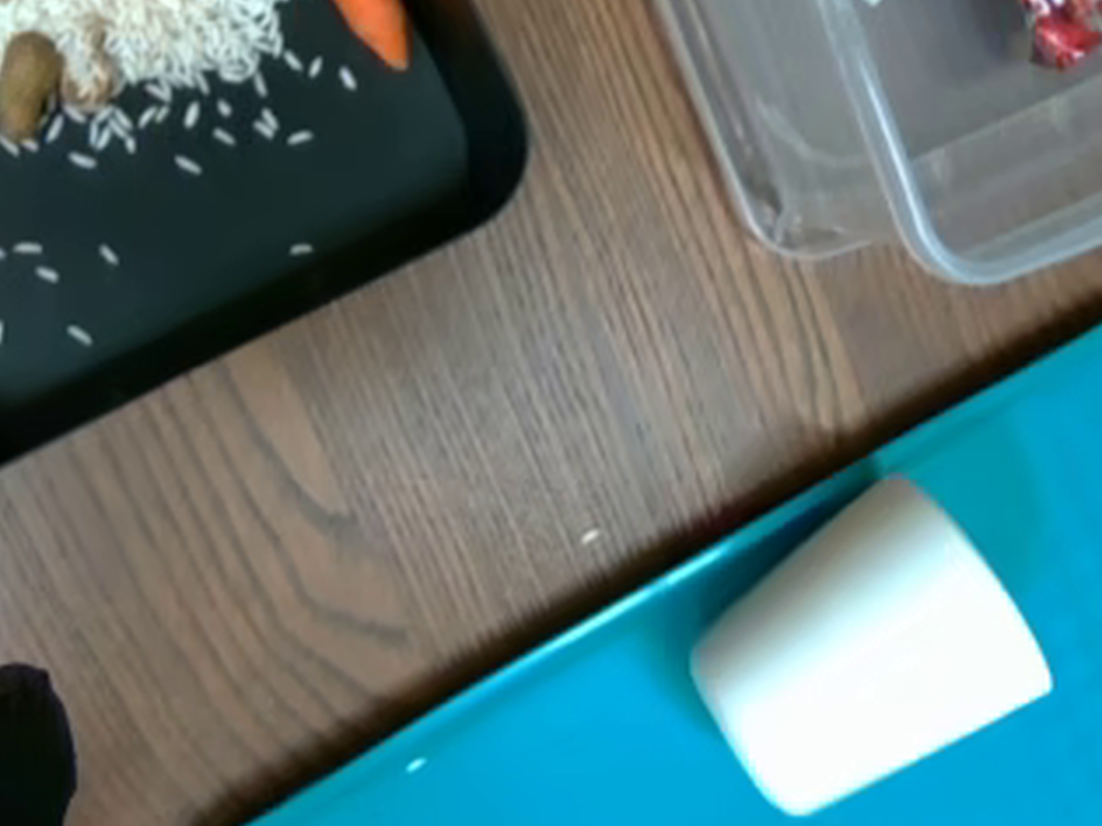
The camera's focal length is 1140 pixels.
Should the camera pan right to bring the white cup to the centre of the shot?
yes
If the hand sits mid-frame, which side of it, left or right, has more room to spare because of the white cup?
left
